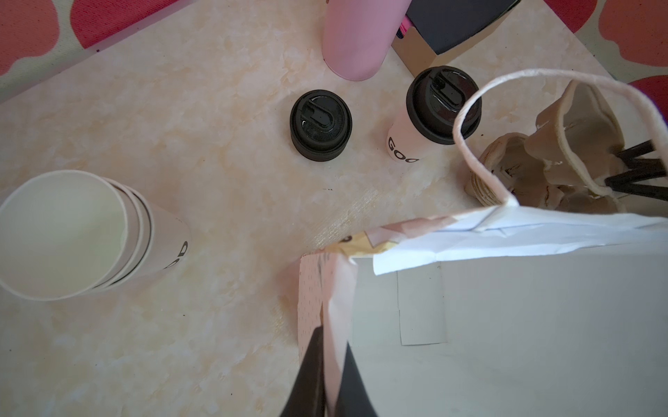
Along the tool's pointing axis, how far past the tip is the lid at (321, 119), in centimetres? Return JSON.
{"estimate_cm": 27.2}
